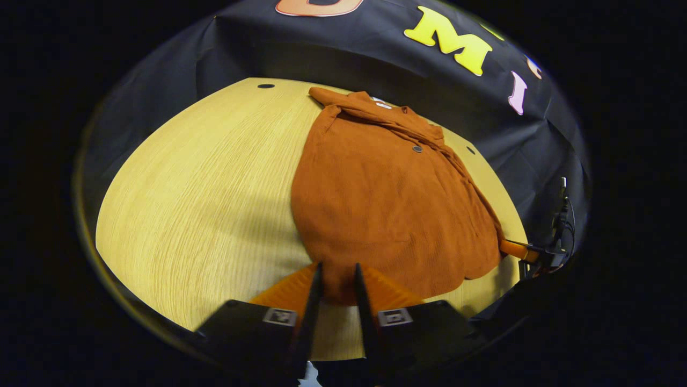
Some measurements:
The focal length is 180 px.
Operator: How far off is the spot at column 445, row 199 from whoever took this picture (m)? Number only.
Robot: 0.241
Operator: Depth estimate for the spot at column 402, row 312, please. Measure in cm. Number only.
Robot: 6.2
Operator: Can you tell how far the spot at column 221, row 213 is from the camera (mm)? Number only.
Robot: 139
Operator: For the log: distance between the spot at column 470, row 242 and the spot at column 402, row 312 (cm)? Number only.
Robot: 21.7
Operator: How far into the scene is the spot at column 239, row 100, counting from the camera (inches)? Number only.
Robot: 11.5
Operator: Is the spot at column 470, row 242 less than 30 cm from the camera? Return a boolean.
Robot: true
